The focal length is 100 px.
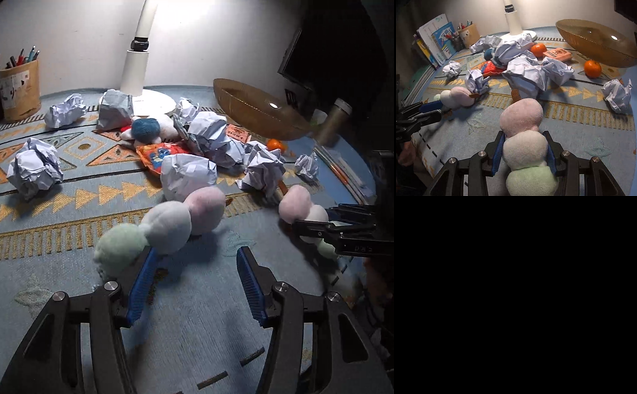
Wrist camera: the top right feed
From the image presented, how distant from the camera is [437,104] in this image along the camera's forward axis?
16.6 cm

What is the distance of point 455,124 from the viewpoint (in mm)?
179

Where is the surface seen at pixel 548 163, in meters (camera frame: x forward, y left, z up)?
(0.075, -0.028, -0.058)

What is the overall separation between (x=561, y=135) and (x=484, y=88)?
0.16 meters

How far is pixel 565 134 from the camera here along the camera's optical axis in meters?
0.12

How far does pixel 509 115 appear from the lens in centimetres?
10.6

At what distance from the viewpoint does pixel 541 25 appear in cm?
34.7

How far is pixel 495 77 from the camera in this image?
0.23m

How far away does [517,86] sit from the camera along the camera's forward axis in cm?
13.4

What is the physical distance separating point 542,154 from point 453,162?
77mm

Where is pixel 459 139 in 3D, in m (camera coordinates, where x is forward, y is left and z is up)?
(0.157, 0.105, -0.071)

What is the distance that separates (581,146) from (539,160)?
7.2cm

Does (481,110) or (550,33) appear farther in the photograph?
(550,33)

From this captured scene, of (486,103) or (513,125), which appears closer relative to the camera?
(513,125)

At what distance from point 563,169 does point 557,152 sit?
0.058 ft

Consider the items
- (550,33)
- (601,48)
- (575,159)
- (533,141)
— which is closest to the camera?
(575,159)

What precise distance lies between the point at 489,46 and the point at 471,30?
0.23 m

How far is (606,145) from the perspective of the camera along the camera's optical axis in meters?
0.09

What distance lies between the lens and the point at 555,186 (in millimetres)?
57

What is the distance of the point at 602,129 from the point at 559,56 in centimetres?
16.6

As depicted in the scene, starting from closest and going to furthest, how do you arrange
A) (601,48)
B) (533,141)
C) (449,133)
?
(533,141) → (601,48) → (449,133)

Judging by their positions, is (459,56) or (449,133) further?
(459,56)

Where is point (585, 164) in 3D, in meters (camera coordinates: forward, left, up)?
(0.056, -0.054, -0.052)
